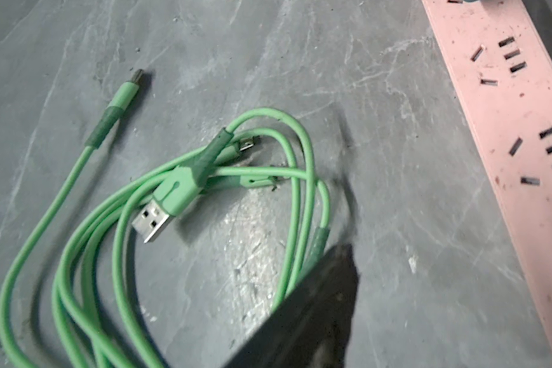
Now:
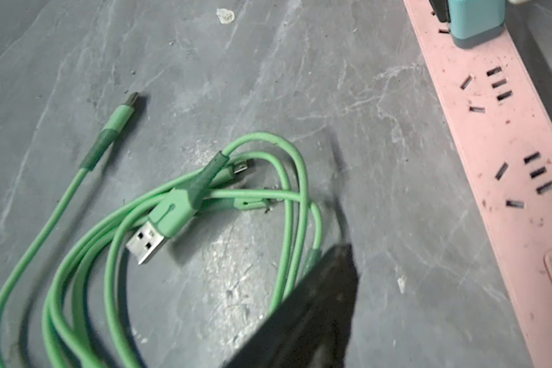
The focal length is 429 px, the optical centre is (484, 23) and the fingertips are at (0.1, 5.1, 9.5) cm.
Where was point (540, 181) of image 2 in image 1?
out of view
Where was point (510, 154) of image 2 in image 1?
[525, 128]
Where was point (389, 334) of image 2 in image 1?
[400, 315]
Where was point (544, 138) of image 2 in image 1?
out of view
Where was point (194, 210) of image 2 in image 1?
[199, 188]
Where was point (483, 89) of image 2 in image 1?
[494, 61]
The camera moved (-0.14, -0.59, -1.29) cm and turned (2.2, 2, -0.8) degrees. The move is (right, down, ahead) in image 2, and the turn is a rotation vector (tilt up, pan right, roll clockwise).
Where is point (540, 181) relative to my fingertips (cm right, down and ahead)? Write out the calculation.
In image 1: out of view, so can't triangulate
Depth by eye ≈ 18.0 cm
Right of the camera ≈ 2.3 cm
Down from the camera ≈ 6.2 cm
Offset = (right, down, depth) − fingertips = (2.3, 6.2, 18.0) − (0.1, 5.1, 9.5) = (2.2, 1.1, 8.5) cm
Between the fingers? no
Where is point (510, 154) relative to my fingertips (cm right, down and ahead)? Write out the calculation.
In image 1: (525, 128)
Lens distortion: small
Without the rotation = (525, 128) rotated by (-2.2, -2, 0.8) degrees = (509, 146)
Disparity in y = 146 − 154 = -8 px, too small to triangulate
Depth by eye ≈ 18.7 cm
Right of the camera ≈ 1.1 cm
Down from the camera ≈ 5.3 cm
Offset = (right, down, depth) − fingertips = (1.1, 5.3, 18.7) − (0.1, 5.1, 9.5) = (1.0, 0.2, 9.2) cm
Between the fingers? no
